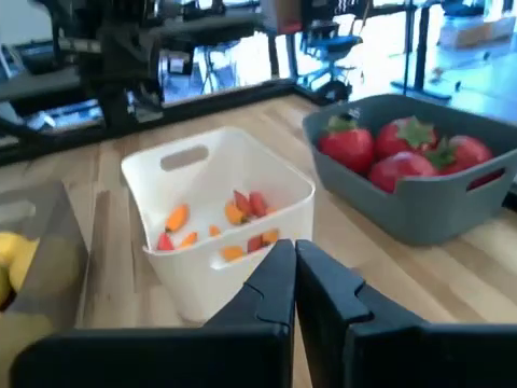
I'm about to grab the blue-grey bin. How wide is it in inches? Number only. 7.9
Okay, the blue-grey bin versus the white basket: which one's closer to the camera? blue-grey bin
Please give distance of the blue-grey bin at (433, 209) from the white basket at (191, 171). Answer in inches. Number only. 10.3
